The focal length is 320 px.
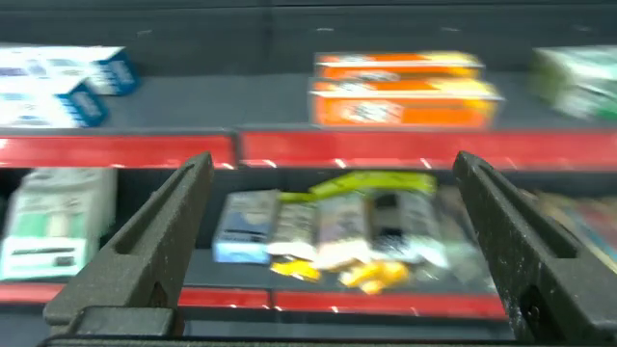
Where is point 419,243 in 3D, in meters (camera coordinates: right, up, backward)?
(0.225, -0.138, -0.631)

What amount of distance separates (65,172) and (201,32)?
49.7 centimetres

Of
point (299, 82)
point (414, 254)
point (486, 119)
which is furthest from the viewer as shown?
point (414, 254)

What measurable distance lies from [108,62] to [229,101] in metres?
0.17

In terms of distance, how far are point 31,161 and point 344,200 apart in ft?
1.82

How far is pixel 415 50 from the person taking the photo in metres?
0.54

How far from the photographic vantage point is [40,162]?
0.38 m

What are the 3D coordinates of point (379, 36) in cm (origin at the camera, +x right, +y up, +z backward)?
(13.2, 25.4, -57.7)

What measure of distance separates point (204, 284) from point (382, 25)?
24.89 inches

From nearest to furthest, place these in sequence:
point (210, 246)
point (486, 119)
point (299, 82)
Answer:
point (486, 119)
point (299, 82)
point (210, 246)

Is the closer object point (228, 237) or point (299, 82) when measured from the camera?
point (299, 82)

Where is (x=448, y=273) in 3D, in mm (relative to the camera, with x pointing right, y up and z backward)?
(305, -213, -680)

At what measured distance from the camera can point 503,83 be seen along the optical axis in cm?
44.3

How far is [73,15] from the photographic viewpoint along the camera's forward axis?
57.6cm

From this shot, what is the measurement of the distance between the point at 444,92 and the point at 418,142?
58 millimetres

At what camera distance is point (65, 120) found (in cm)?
37.2

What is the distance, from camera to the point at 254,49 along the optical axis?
21.74 inches

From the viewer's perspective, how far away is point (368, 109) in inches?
13.24

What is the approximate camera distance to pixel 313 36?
58.3 cm

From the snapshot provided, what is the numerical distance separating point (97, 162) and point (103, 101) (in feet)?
0.32

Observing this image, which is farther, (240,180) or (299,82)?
(240,180)

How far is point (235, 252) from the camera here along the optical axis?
70.3cm

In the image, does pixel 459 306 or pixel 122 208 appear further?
pixel 122 208
